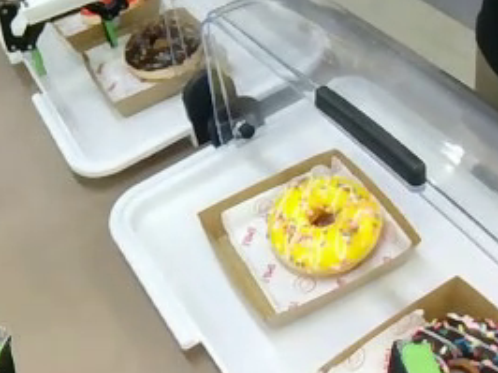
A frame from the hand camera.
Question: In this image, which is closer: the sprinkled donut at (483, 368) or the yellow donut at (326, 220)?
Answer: The sprinkled donut

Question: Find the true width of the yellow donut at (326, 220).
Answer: 95 millimeters

